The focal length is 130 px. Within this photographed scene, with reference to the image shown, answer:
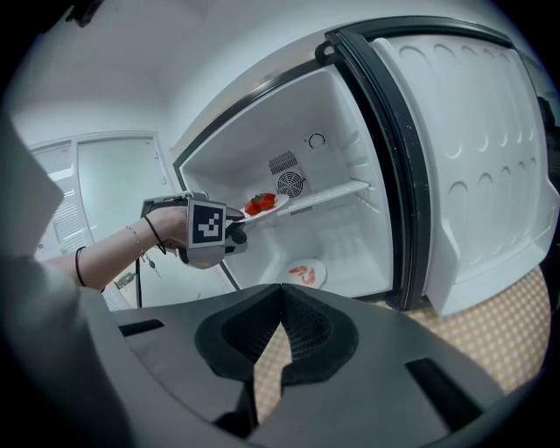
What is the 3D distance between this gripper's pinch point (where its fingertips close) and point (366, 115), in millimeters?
231

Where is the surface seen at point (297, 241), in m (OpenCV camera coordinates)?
(0.059, 0.071, 0.470)

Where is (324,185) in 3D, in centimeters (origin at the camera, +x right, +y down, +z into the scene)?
(12.6, -10.7, 37.4)

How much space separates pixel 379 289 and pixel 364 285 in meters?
0.03

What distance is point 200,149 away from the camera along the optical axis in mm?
233

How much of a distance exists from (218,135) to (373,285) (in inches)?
17.54

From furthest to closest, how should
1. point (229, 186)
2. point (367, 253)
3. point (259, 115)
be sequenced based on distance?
1. point (229, 186)
2. point (367, 253)
3. point (259, 115)

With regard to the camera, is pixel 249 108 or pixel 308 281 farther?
pixel 308 281

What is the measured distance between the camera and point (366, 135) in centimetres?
14.6

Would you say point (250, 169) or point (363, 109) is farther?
point (250, 169)

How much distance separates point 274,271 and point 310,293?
37.3 cm

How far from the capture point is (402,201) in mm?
136

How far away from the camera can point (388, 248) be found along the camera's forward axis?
19.1 centimetres

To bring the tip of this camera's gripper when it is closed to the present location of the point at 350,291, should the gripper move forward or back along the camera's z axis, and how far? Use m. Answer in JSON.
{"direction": "forward", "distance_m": 0.151}

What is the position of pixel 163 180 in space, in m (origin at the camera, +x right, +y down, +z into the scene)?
(-1.313, -0.451, 1.151)

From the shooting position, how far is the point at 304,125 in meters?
0.29

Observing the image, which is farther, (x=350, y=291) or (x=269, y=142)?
(x=269, y=142)

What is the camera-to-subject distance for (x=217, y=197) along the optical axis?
0.35 metres

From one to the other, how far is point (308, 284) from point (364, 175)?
28.0cm

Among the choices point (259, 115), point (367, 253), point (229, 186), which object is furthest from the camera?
point (229, 186)

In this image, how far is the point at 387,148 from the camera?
12.6 cm

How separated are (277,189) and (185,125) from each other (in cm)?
155.5

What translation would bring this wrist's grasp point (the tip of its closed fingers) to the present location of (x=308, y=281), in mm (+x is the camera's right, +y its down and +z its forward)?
(78, 106, 222)

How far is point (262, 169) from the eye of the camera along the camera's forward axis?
42.1 cm

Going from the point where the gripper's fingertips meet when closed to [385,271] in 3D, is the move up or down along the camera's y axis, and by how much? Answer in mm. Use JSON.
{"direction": "down", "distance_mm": 50}

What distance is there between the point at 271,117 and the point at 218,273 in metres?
1.65

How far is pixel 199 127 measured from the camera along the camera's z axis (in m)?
1.17
